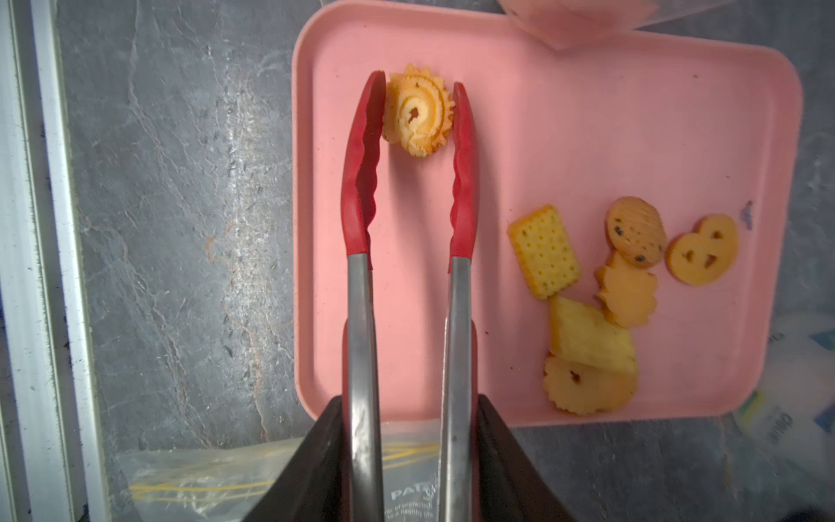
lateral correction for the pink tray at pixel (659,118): right
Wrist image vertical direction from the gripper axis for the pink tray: up
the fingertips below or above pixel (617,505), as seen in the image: above
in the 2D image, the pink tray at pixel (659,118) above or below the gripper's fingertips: above
